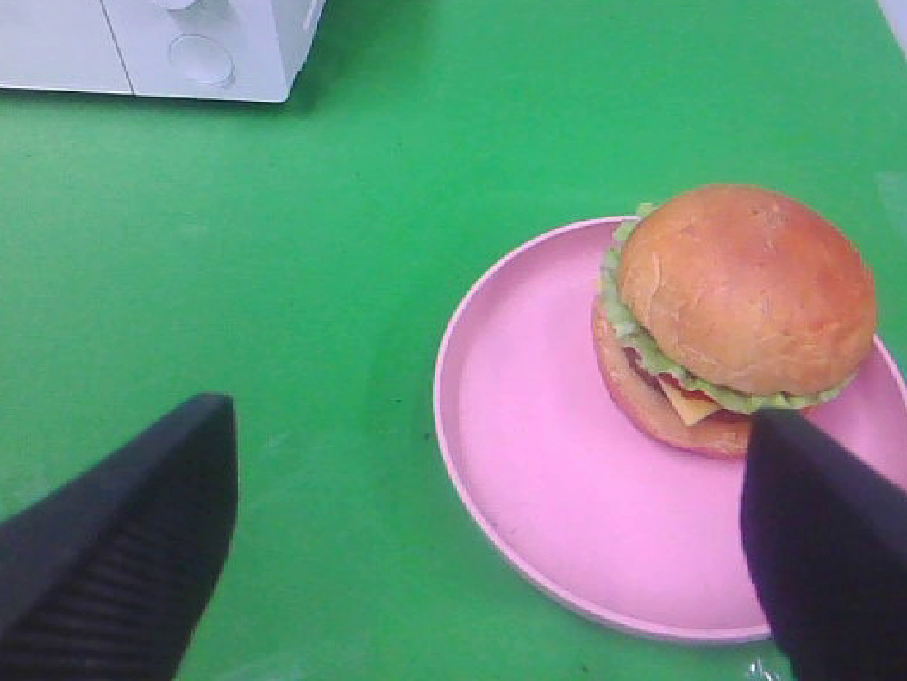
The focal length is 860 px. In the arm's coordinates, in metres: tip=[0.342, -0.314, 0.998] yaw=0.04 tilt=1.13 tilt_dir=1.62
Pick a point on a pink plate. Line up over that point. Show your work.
Pink plate: at (535, 457)
Going straight down, the gripper lands: below the picture
Gap right in the picture ≈ 0.017 m
Gap up in the picture ≈ 0.129 m
Picture right, in the arm's axes = (cos(yaw), sin(yaw)) = (cos(0.04), sin(0.04)) = (0.999, 0.040)
Picture up, in the arm's axes = (-sin(yaw), cos(yaw)) = (-0.040, 0.999)
Move = gap right * picture right + gap up * picture up = 0.017 * (0.999, 0.040) + 0.129 * (-0.040, 0.999) = (0.012, 0.130) m
Goal = tip + move = (0.342, -0.314) + (0.012, 0.130) = (0.354, -0.184) m
Distance to move = sqrt(0.012^2 + 0.130^2) = 0.131 m
Lined up before moving (within 0.02 m)? 0.131 >= 0.02, so no
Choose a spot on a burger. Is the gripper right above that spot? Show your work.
Burger: at (742, 309)
Going straight down, the gripper lands: below the picture
Gap right in the picture ≈ 0.094 m
Gap up in the picture ≈ 0.144 m
Picture right, in the arm's axes = (cos(yaw), sin(yaw)) = (cos(0.04), sin(0.04)) = (0.999, 0.040)
Picture up, in the arm's axes = (-sin(yaw), cos(yaw)) = (-0.040, 0.999)
Move = gap right * picture right + gap up * picture up = 0.094 * (0.999, 0.040) + 0.144 * (-0.040, 0.999) = (0.088, 0.148) m
Goal = tip + move = (0.342, -0.314) + (0.088, 0.148) = (0.430, -0.166) m
Distance to move = sqrt(0.088^2 + 0.148^2) = 0.172 m
Lined up (within 0.02 m)? 0.172 >= 0.02, so no
